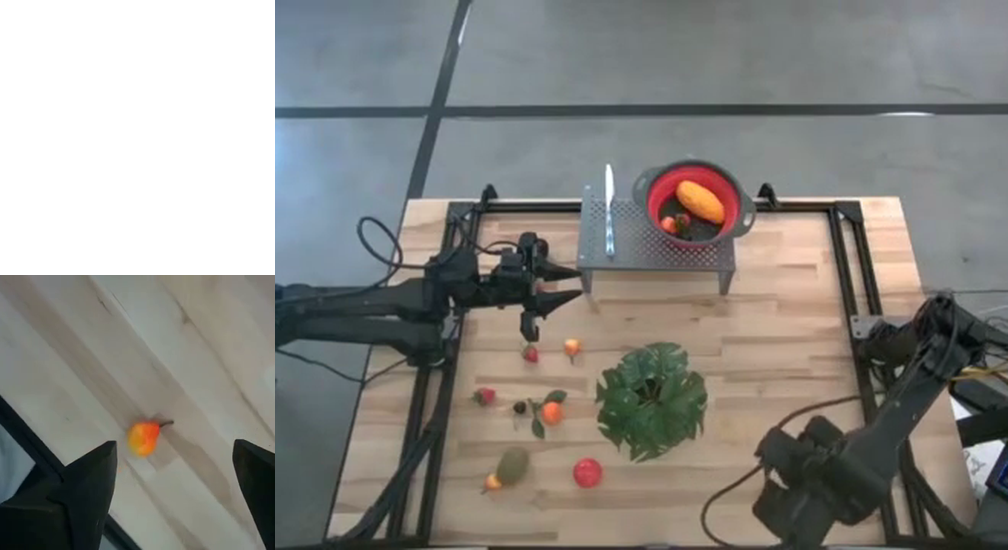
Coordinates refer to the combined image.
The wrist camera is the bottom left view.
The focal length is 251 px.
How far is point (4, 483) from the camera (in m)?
0.259
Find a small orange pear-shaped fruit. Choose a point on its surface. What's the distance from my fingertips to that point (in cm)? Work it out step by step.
Where the fingertips would meet: pixel (182, 453), depth ~ 10.9 cm
Small orange pear-shaped fruit: pixel (144, 437), depth ~ 21.9 cm
Ahead = object depth - fingertip depth = 21.9 - 10.9 = 11.0 cm
Right of the fingertips ~ -2.2 cm
Down from the fingertips ~ 0.4 cm
Total distance = sqrt(ahead**2 + right**2 + down**2) = sqrt(11.0**2 + (-2.2)**2 + 0.4**2) = 11.2 cm
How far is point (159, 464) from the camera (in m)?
0.250
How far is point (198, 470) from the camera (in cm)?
25.0
